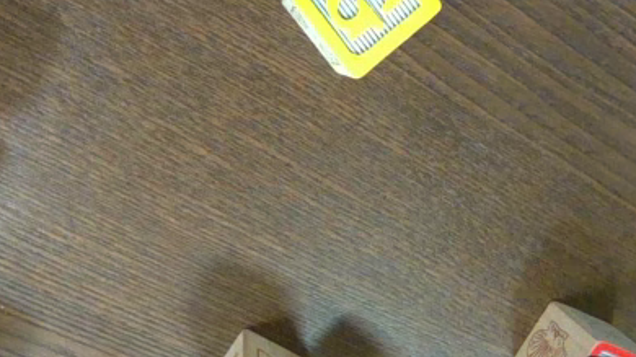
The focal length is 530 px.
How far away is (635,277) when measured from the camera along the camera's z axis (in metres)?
0.210

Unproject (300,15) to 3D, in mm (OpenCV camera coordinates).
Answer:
(-5, -44, 147)

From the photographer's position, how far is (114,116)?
0.173 metres

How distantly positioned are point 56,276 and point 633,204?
21.3 cm

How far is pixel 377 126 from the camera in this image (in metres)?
0.184

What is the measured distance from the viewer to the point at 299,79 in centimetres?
17.7

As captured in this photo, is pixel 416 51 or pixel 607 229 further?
pixel 607 229

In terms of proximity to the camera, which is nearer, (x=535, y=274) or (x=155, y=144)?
(x=155, y=144)

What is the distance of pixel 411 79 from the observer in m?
0.182

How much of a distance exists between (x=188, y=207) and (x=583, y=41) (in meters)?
0.145

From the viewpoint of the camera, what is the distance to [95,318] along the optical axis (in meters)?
0.189

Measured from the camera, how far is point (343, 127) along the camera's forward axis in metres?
0.183

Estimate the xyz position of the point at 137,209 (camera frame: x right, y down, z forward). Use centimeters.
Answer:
(-6.3, 1.1, 18.1)

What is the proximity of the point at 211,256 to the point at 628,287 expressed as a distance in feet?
0.529

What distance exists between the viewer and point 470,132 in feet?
0.618

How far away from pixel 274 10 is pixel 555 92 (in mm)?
99

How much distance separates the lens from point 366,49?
14.7 centimetres

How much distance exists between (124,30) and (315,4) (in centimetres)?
6.5

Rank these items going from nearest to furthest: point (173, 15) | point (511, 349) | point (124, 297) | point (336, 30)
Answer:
1. point (336, 30)
2. point (173, 15)
3. point (124, 297)
4. point (511, 349)

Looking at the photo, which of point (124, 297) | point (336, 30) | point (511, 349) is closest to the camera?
point (336, 30)

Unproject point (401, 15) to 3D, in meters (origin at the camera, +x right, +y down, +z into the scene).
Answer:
(0.022, -0.043, 0.146)

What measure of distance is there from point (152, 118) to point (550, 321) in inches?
6.43

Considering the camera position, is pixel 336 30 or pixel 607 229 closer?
pixel 336 30
